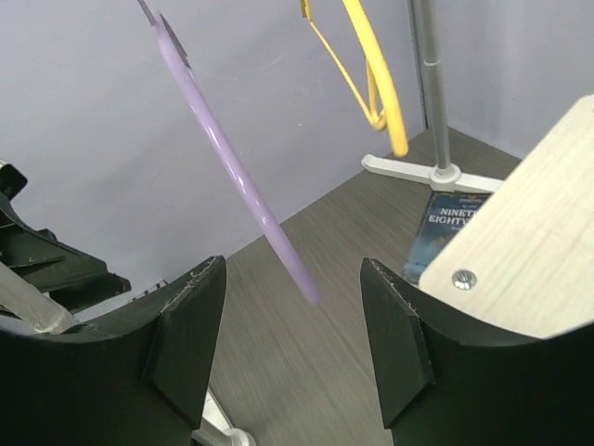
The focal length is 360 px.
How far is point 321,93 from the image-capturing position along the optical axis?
0.72 m

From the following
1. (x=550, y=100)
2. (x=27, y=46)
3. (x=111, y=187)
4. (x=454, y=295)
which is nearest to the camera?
(x=454, y=295)

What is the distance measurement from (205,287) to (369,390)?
0.46 m

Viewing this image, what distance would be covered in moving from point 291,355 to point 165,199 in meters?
0.38

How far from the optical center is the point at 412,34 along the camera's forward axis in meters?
0.74

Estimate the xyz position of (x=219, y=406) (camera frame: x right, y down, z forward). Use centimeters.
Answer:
(-12.2, 28.3, 55.6)

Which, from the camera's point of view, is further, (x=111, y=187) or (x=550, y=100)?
(x=111, y=187)

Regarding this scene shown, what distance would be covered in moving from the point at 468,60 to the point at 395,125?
564 mm

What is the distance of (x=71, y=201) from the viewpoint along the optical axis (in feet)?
2.08

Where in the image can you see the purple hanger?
(233, 168)

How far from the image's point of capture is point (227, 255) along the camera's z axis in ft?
2.73

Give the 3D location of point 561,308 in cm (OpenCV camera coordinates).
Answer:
(12.0, 3.9, 16.5)

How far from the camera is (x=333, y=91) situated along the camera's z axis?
733 millimetres

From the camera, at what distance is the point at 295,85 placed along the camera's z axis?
0.69 meters

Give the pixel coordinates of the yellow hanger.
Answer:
[371, 65]

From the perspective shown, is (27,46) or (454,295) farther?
(27,46)

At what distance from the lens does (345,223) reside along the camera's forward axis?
0.73 metres

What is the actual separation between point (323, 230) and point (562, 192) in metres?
0.55

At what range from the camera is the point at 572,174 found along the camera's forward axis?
211 millimetres
